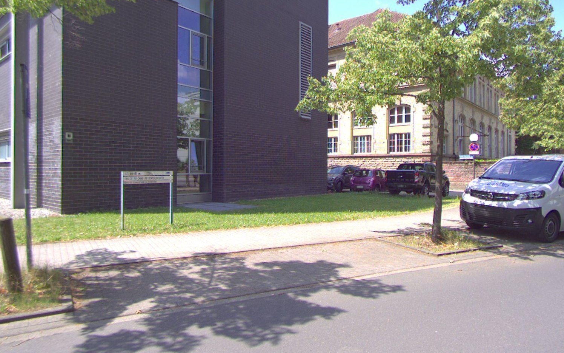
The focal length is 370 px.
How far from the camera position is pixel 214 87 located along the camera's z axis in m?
15.0

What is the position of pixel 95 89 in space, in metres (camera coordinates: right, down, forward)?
(-5.63, -2.52, 10.92)

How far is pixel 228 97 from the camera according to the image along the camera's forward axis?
15.1 m

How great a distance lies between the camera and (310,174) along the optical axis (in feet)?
64.8

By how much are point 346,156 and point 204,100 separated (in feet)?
73.0

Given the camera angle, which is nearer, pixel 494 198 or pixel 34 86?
pixel 494 198

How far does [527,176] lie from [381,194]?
9.23m

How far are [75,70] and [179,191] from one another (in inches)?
219

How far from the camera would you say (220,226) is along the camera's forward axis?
8573mm

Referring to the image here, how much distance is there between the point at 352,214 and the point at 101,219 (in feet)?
22.0

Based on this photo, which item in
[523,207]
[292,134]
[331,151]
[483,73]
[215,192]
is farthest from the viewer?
[331,151]

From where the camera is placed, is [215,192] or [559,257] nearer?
[559,257]

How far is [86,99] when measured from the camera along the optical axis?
1078 cm

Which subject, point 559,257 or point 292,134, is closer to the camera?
point 559,257

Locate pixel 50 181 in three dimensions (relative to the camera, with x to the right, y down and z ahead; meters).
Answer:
(-6.76, 0.14, 10.59)

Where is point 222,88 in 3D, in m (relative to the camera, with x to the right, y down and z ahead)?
(-2.45, -3.42, 14.83)

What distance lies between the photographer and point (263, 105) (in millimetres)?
16780

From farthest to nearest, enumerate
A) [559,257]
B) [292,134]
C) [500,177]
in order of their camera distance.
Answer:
[292,134], [500,177], [559,257]

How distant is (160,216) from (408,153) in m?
26.3

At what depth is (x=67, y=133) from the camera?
34.0 feet

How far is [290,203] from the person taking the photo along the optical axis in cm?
1342

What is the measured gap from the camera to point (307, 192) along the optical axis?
18.4 metres

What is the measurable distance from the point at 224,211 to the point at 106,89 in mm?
5170
